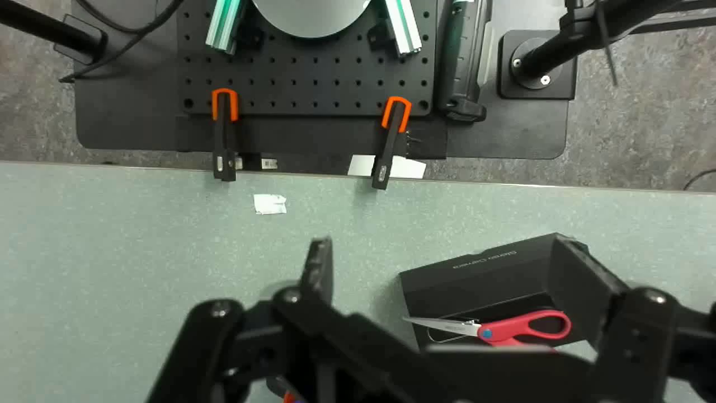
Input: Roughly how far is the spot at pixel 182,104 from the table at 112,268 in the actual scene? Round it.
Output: Looks like 9 inches.
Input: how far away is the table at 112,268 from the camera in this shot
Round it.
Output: Somewhere near 22 inches.
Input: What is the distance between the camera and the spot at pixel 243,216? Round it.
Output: 21 inches or so.
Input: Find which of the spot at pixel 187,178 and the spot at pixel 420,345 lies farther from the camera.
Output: That's the spot at pixel 187,178.
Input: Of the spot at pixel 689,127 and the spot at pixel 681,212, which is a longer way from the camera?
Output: The spot at pixel 689,127 is farther.
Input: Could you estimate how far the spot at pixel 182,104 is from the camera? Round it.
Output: Close to 20 inches.
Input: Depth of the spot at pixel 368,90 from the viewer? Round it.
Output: About 19 inches from the camera.
